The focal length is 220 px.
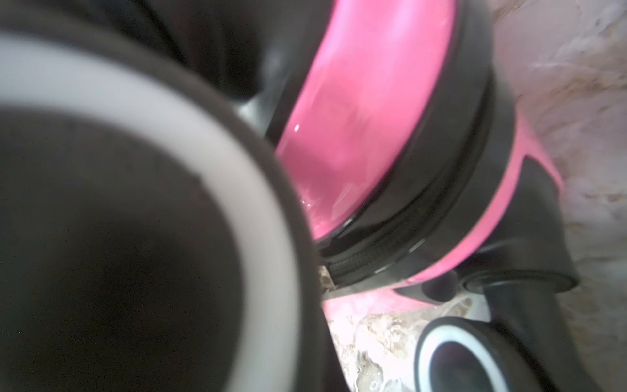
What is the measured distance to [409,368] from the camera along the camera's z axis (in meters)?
0.166

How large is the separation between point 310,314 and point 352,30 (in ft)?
0.226

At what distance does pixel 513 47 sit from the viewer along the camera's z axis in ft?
0.590

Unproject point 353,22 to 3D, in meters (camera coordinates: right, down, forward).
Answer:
(0.012, -0.042, 0.058)

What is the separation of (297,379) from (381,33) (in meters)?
0.083

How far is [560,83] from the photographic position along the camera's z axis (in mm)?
143

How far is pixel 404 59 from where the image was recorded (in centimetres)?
6.1

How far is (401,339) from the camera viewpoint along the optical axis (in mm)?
180

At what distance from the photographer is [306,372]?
52 millimetres

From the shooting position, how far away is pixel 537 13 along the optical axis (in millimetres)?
173

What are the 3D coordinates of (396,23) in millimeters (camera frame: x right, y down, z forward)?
(23, -42, 58)

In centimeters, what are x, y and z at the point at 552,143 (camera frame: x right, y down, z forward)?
(15.2, -3.0, 13.6)

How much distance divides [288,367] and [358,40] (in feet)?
0.255

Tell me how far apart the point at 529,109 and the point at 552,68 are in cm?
2.7

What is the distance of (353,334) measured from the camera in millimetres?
226

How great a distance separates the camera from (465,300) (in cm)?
14.9

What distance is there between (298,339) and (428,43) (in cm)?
7.8
